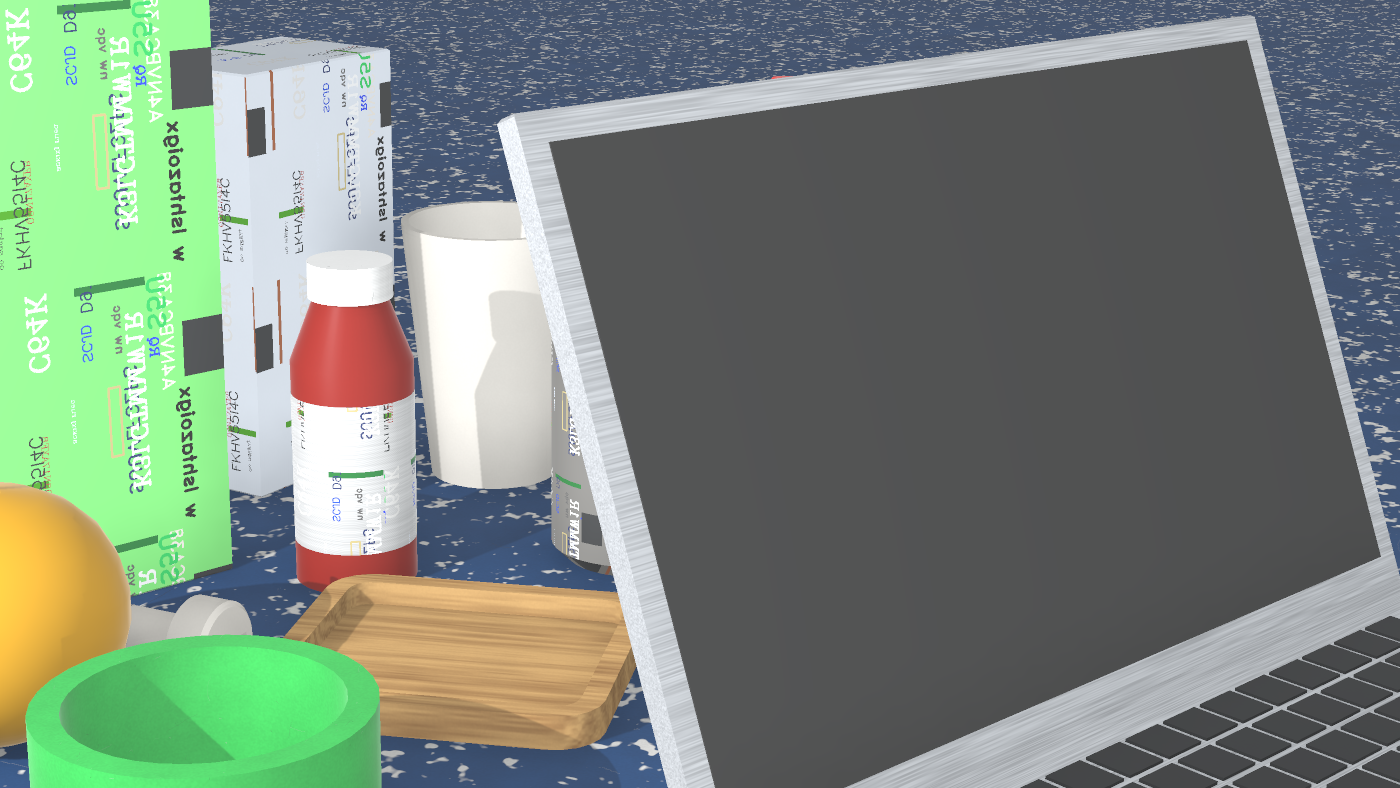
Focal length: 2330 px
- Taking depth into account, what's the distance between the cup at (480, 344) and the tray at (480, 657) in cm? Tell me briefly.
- It's about 18.3 cm.
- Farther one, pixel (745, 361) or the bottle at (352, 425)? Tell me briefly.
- The bottle at (352, 425) is more distant.
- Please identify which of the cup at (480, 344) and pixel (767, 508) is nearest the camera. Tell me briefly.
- It's pixel (767, 508).
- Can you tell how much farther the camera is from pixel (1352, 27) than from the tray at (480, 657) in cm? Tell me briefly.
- Depth difference is 158.1 cm.
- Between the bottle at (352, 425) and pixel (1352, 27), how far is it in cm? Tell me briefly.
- About 176.9 cm.
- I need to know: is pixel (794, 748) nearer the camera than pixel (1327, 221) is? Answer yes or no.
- yes
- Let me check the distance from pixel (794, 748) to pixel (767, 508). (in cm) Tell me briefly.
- Roughly 6.6 cm in a straight line.
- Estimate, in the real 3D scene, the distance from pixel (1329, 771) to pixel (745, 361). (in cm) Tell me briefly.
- Just about 21.0 cm.
